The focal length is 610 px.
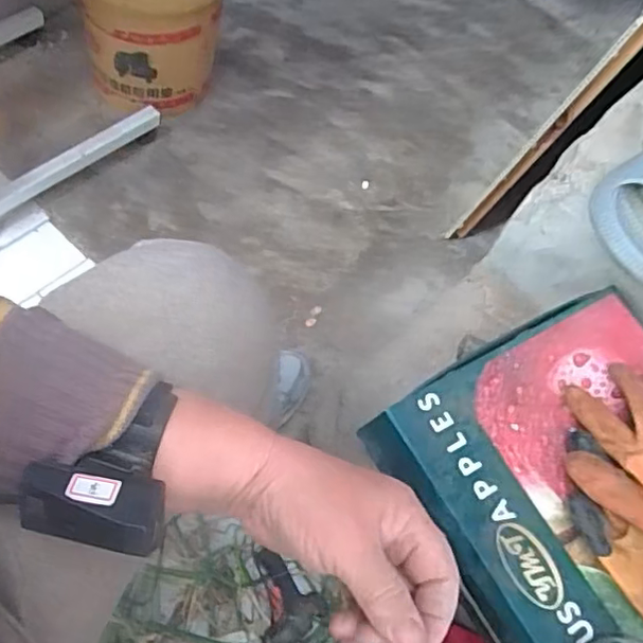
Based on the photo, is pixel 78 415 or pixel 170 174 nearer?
pixel 78 415

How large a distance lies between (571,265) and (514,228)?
0.07 metres

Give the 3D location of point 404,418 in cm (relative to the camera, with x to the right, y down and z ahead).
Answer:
(6.7, 9.3, 58.1)

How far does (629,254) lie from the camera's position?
0.66 m

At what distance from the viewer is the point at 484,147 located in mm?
1249

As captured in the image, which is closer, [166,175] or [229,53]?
[166,175]

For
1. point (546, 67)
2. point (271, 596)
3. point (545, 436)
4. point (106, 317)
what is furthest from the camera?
point (546, 67)

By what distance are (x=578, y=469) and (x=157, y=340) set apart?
40.7 cm

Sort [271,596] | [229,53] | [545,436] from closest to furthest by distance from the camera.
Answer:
[545,436], [271,596], [229,53]

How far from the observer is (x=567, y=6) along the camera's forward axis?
4.821ft

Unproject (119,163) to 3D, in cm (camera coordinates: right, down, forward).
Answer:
(-36.3, -27.2, 106.3)

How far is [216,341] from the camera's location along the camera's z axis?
392mm

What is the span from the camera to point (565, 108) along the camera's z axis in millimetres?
875

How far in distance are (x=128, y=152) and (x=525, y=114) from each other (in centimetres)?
74.1

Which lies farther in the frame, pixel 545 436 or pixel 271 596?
pixel 271 596

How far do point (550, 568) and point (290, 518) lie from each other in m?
0.36

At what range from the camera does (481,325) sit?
0.78 m

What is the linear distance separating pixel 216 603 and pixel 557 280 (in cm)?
53.6

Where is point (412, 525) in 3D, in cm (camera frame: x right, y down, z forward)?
(4.1, 10.2, 30.6)

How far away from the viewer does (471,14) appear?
1.43 metres

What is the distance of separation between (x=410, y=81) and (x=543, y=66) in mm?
259

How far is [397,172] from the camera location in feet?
3.85

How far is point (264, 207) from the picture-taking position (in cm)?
105.4
